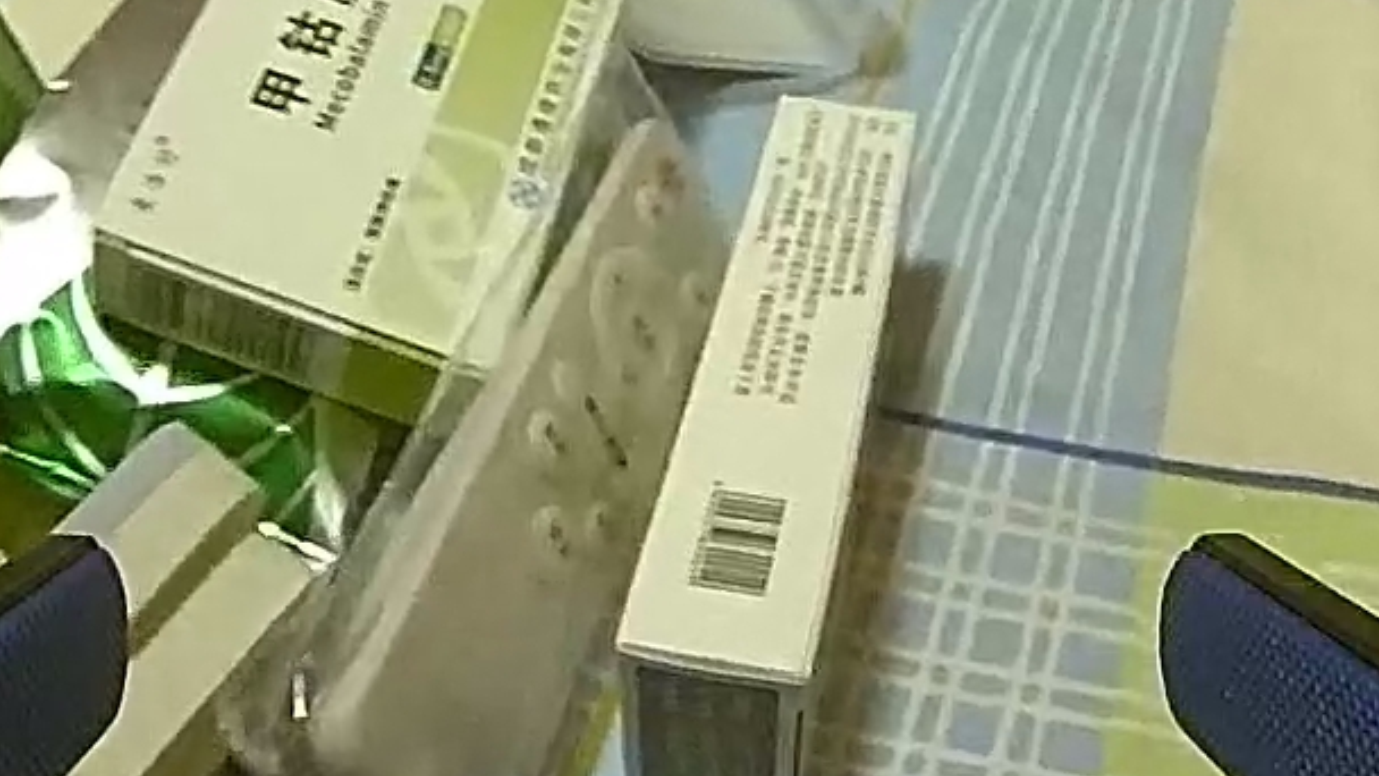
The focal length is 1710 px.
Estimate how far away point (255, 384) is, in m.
0.28
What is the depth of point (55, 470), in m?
0.27
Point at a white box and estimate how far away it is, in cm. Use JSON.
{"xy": [738, 563], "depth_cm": 22.8}
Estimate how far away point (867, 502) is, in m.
0.28
